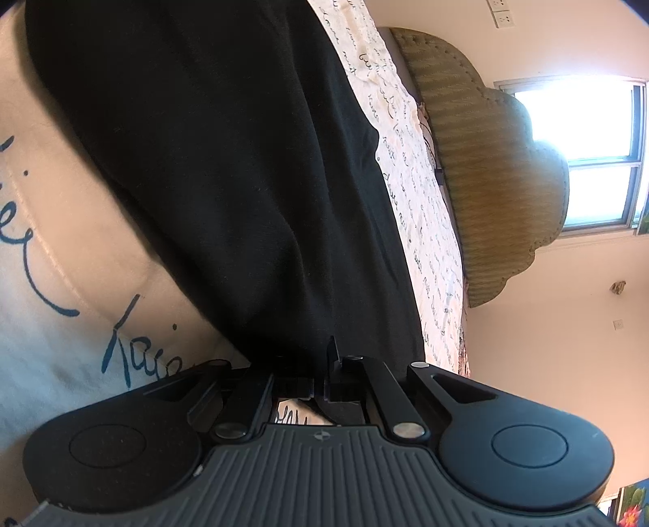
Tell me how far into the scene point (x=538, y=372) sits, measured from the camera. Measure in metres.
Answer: 1.844 m.
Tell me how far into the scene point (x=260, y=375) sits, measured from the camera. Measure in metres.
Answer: 0.090 m.
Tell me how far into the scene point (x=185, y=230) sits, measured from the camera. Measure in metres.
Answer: 0.090 m.
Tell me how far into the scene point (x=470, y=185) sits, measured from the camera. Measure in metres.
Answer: 1.534 m.
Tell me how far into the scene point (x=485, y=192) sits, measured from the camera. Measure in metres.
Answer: 1.534 m.
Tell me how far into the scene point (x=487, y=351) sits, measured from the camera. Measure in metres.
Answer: 2.205 m.
